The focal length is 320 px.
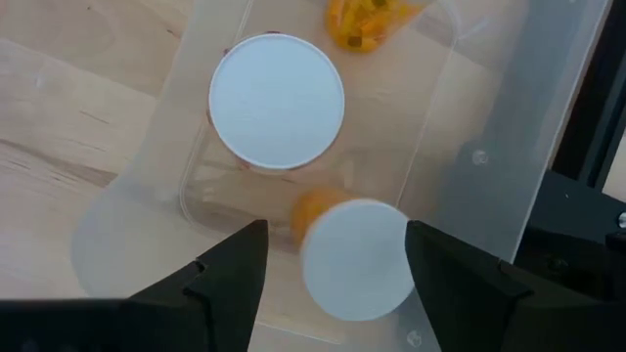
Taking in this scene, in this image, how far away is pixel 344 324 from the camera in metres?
0.19

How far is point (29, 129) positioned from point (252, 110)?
0.13 metres

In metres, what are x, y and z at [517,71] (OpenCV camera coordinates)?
(0.129, -0.067, 0.196)

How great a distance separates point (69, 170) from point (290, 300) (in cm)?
13.4

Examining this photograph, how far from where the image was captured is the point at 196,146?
16.7 centimetres

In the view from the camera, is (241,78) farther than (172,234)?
No

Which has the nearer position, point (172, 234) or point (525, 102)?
point (172, 234)

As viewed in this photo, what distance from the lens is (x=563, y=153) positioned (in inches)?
8.04

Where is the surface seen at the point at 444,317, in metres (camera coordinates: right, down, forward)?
(0.035, 0.036, 0.083)

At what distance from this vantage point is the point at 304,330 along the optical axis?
185 millimetres

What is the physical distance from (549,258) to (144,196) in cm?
18.9

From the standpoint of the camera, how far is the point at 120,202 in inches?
6.44

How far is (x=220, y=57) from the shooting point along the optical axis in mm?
166

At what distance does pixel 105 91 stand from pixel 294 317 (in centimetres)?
15.7

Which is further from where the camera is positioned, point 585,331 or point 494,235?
point 494,235

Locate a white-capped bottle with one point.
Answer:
(354, 256)

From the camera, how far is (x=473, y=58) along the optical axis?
0.625 ft

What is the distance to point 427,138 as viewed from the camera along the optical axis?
19.0 cm
